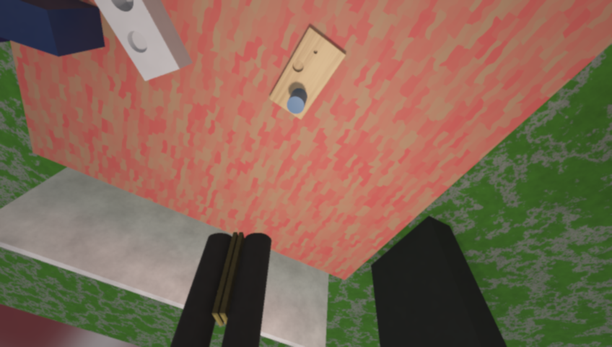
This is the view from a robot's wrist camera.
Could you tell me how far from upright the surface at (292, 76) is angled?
roughly 90°
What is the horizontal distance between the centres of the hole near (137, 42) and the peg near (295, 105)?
roughly 9 inches
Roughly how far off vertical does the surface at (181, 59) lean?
roughly 0°
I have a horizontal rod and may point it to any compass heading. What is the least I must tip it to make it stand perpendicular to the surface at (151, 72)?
roughly 90°
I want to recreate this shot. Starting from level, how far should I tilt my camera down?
roughly 54°
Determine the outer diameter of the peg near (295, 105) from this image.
roughly 1 inch
